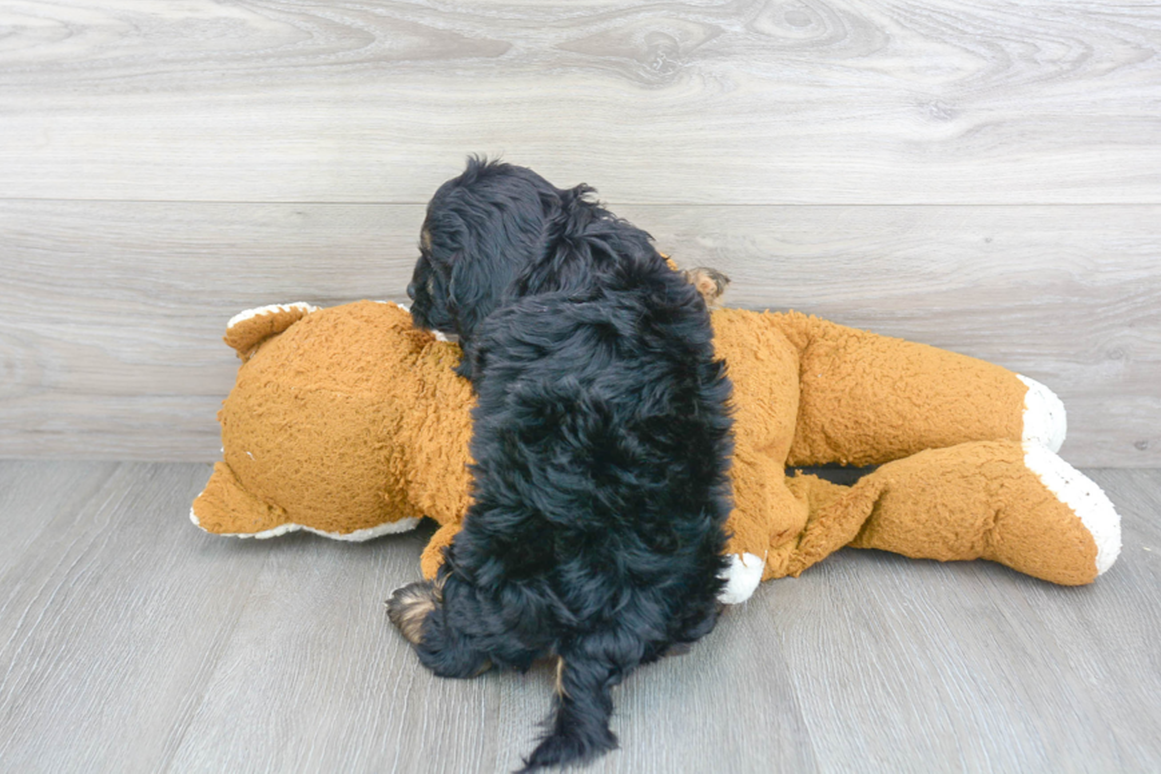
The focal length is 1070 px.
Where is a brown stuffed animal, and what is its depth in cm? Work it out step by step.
Location: (794, 401)
Endpoints: (219, 415), (1108, 501)
Size in the image = sqrt((1108 - 219)^2 + (501 - 415)^2) = 893 px
True size: about 60.0 cm
Depth = focal length * true size / size in the image = 1070 * 60.0 / 893 = 71.9 cm
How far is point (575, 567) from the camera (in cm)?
57.9
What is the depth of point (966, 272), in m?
0.819
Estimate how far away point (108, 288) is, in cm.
83.1
